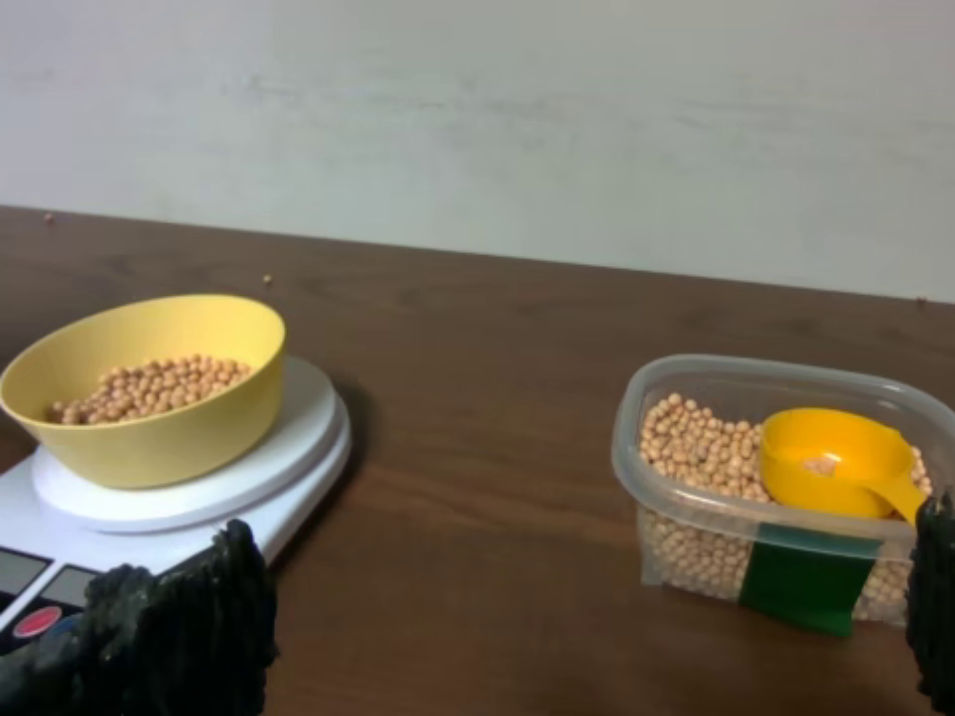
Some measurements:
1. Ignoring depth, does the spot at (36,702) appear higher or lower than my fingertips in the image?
Lower.
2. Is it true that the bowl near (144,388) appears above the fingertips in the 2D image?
Yes.
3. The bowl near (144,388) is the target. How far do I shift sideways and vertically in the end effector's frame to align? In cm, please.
Left: 22.7 cm / down: 8.4 cm.
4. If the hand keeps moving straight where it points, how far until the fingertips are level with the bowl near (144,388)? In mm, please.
About 223 mm.
